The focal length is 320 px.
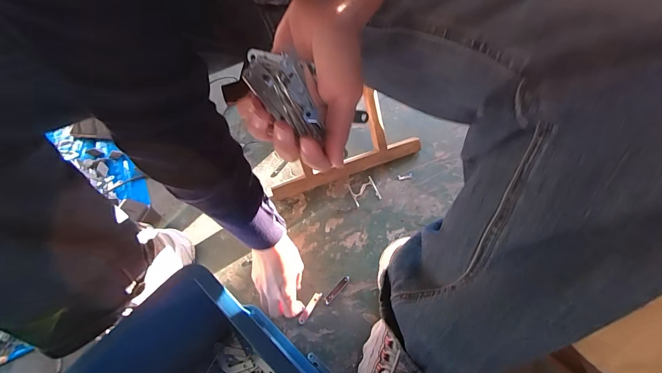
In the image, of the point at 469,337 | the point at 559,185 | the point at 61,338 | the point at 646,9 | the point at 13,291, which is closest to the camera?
the point at 646,9

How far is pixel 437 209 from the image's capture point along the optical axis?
58.0 cm

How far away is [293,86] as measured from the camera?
22.4 centimetres

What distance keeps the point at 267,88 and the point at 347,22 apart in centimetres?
6.9

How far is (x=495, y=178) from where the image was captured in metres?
0.22

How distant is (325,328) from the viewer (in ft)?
1.63

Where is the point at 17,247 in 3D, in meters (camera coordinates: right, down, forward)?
(-0.282, 0.055, 0.292)

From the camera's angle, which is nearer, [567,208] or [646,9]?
[646,9]

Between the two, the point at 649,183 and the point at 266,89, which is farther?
the point at 266,89

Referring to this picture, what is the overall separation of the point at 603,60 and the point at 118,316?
1.628 feet

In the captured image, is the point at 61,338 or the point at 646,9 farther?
the point at 61,338

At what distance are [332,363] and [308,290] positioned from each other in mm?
111

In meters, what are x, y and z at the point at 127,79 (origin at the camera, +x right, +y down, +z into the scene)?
(-0.139, -0.073, 0.221)

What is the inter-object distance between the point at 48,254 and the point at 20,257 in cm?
2.1

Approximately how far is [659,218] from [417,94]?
0.553ft

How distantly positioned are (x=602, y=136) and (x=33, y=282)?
45.7 cm

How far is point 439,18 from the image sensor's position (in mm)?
202

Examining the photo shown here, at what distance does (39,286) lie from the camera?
12.55 inches

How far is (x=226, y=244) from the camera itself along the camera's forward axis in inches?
22.57

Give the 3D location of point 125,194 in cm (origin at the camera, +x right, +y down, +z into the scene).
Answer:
(-40.6, 1.6, 64.2)

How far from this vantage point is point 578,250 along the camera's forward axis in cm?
17.7

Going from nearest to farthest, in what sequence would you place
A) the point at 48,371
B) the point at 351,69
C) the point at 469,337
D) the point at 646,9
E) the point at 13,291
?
1. the point at 646,9
2. the point at 351,69
3. the point at 469,337
4. the point at 13,291
5. the point at 48,371

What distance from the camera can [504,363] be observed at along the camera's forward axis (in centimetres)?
24.1
